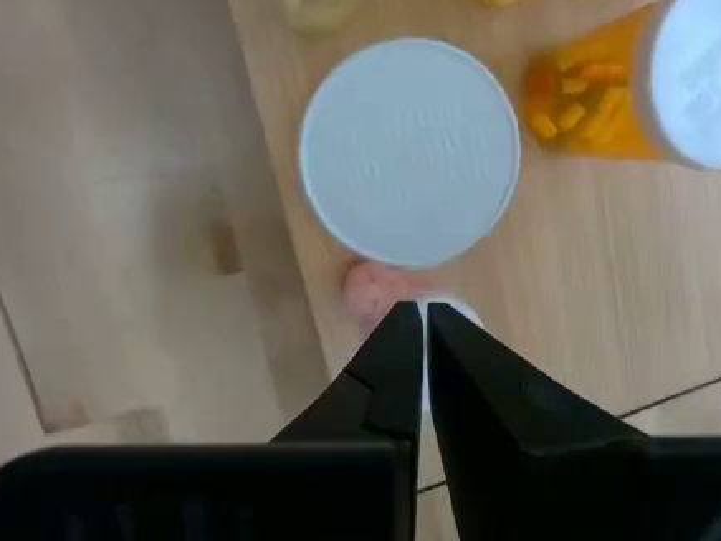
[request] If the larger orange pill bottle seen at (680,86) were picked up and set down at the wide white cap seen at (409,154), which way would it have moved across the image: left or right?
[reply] left
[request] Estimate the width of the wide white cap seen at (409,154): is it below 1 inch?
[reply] no
